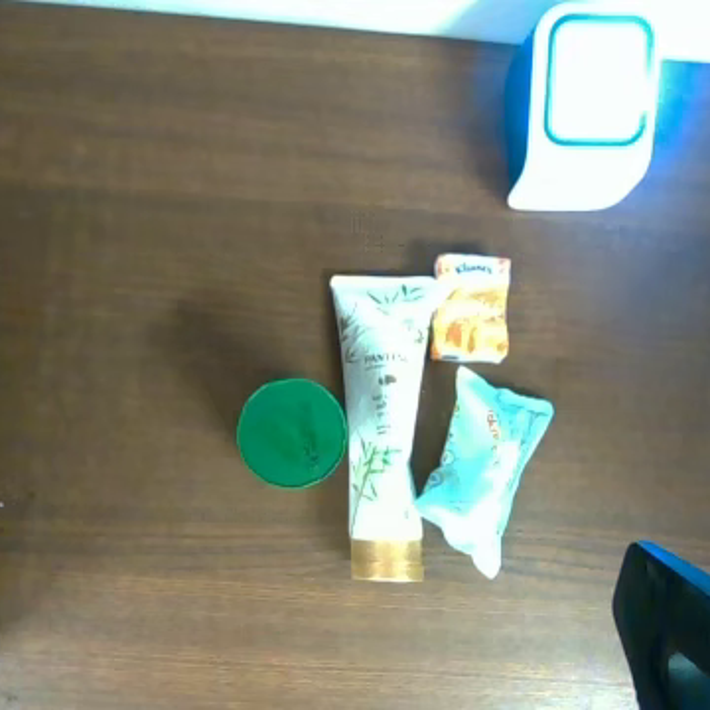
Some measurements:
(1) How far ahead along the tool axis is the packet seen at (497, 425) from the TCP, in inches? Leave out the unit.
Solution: 11.9
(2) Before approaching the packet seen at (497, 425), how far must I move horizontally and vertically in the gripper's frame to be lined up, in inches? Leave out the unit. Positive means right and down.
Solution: (5.1, 6.4)
